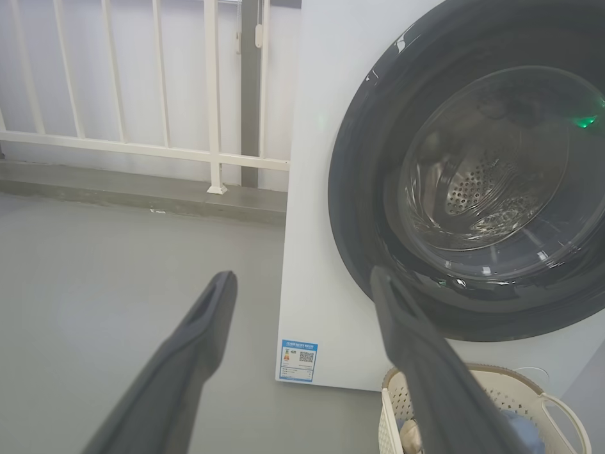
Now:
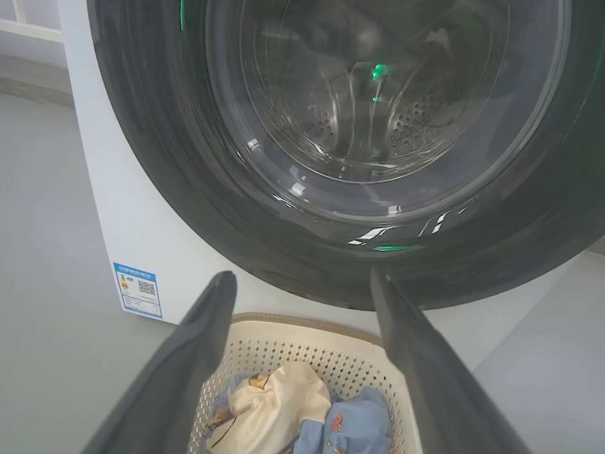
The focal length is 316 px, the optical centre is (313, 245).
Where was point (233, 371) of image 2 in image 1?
[396, 415]
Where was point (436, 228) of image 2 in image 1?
[552, 276]
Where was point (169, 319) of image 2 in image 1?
[317, 381]
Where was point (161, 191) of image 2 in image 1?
[356, 278]
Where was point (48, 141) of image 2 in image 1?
[127, 239]
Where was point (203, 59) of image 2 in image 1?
[392, 188]
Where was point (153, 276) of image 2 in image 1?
[315, 346]
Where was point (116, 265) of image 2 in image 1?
[284, 341]
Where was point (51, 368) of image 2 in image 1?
[239, 441]
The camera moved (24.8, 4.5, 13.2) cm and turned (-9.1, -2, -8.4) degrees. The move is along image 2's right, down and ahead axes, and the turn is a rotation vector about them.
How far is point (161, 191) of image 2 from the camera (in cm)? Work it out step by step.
Same point in image 1: (356, 278)
Lens distortion: small
With the camera's turn undone = (356, 278) rotated by (9.1, 2, 8.4) degrees = (365, 235)
Shift in x = 365 − 161 = 204 px
Pixels from centre = 365 − 313 = 52 px
Depth = (focal length × move right − pixels from centre × move ahead) / shift = (316 × 24.8 − 52 × 13.2) / 204 = (7836.8 − 686.4) / 204 = 7150.4 / 204 = 35.1 cm
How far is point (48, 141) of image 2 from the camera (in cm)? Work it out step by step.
Same point in image 1: (127, 239)
Lens distortion: too large to triangulate
Estimated depth ≈ 97.6 cm
